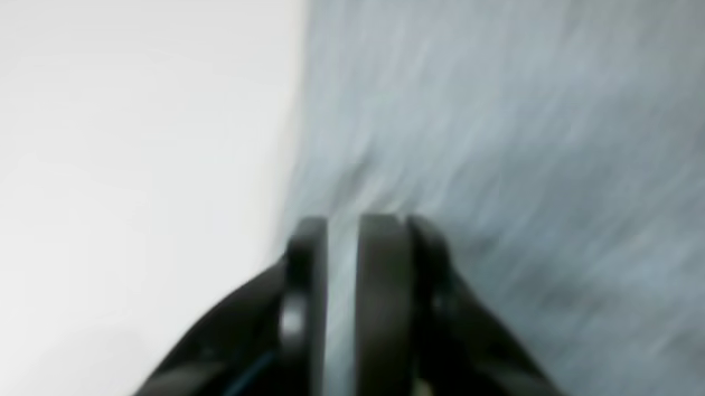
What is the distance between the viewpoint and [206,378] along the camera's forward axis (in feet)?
0.256

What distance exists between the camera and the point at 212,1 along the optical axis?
8.41 inches

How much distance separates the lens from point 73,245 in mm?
195

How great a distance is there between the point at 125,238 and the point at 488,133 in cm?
13.4

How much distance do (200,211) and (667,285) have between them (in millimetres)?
184

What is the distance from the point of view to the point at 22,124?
0.197 m

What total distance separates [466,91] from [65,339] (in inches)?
6.43

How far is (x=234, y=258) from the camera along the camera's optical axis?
206 mm

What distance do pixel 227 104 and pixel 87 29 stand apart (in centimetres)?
4.8

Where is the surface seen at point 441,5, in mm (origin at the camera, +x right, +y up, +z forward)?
(33, 70, 236)

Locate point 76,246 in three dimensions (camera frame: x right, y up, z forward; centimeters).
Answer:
(-8.8, -1.6, 19.6)

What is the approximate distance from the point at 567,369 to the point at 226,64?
16.8 cm

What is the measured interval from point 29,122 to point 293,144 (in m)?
0.083

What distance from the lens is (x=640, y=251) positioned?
240mm

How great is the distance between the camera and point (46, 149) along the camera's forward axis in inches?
7.76

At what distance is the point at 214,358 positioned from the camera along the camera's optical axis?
0.273 ft

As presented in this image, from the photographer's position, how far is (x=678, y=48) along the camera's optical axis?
25.7 centimetres

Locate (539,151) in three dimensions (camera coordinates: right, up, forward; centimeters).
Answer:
(7.2, 1.7, 23.7)
